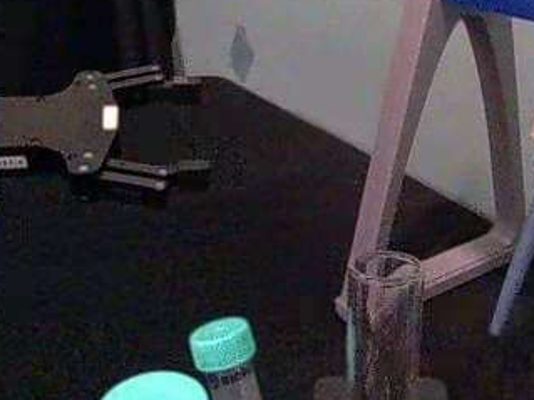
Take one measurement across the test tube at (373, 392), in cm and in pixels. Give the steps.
Physical span ≈ 1.3 cm
Edge pixels: (349, 392), (411, 392)
Span in pixels = 411 − 349 = 62 px
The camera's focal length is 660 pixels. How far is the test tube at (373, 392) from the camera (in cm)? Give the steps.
Depth = focal length × physical span ÷ span in pixels = 660 × 1.3 ÷ 62 = 13.8 cm
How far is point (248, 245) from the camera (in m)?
0.525
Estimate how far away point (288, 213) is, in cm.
57.0
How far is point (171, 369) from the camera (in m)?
0.395
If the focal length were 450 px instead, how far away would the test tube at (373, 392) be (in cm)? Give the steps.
Depth = focal length × physical span ÷ span in pixels = 450 × 1.3 ÷ 62 = 9.4 cm
